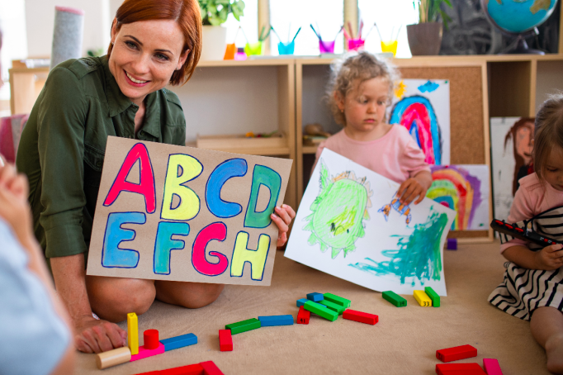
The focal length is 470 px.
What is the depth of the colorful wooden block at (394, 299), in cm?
122.8
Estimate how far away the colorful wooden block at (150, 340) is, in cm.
98.1
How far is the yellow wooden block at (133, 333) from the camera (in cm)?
96.2
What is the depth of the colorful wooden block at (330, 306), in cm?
118.9
